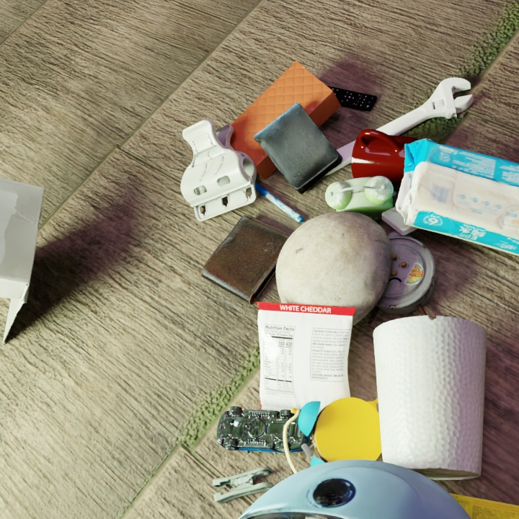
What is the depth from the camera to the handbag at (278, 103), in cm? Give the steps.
Opposite edges: (246, 153), (321, 80)
Real span across the line of sight ≈ 16.9 cm
Span in pixels = √((321 - 246)² + (153 - 80)²) = 105 px
Focal length ≈ 660 px
Distance = focal length · real span / span in pixels = 660 · 16.9 / 105 = 106.2 cm
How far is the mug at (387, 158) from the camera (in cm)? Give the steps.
Opposite edges: (352, 150), (404, 162)
Real span across the line of sight ≈ 7.7 cm
Span in pixels = √((404 - 352)² + (162 - 150)²) = 53 px
Distance = focal length · real span / span in pixels = 660 · 7.7 / 53 = 95.9 cm
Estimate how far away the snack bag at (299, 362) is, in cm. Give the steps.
Opposite edges: (301, 304), (301, 407)
Real span across the line of sight ≈ 13.0 cm
Span in pixels = 407 - 304 = 103 px
Distance = focal length · real span / span in pixels = 660 · 13.0 / 103 = 83.3 cm
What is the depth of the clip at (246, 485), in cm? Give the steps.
Opposite edges: (213, 497), (271, 483)
Real span across the line of sight ≈ 7.4 cm
Span in pixels = √((271 - 213)² + (497 - 483)²) = 60 px
Distance = focal length · real span / span in pixels = 660 · 7.4 / 60 = 81.4 cm
